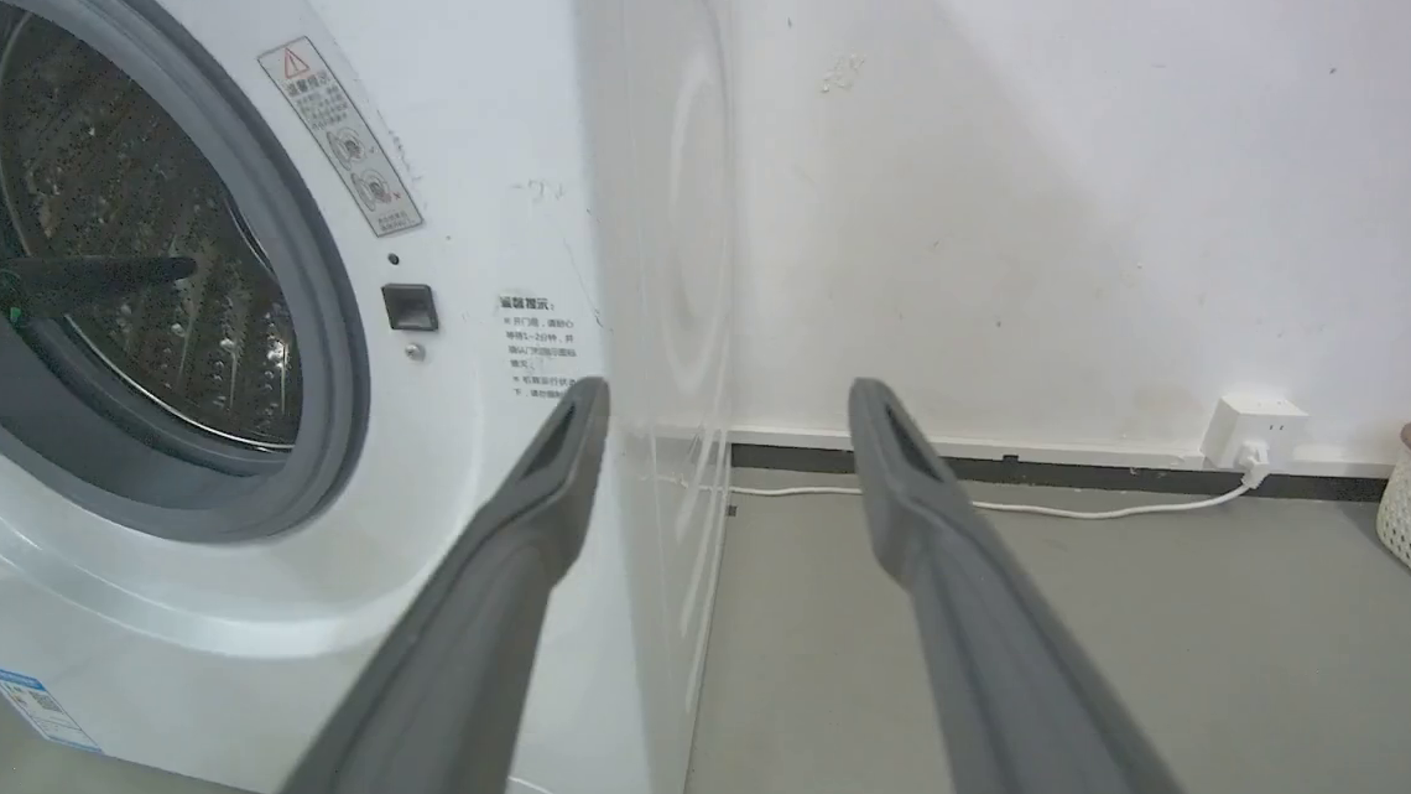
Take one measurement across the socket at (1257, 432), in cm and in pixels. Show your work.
Actual span ≈ 11.7 cm
Edge pixels: (1208, 429), (1302, 436)
Apparent span = sqrt((1302 - 1208)^2 + (436 - 429)^2) = 94 px
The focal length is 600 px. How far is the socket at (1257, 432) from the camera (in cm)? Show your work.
Distance from the camera = focal length * actual span / apparent span = 600 * 11.7 / 94 = 74.7 cm
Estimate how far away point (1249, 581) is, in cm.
69.9
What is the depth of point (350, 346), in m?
0.289
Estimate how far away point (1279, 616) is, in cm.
65.6
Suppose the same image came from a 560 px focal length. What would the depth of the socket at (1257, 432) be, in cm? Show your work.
Distance from the camera = focal length * actual span / apparent span = 560 * 11.7 / 94 = 69.7 cm
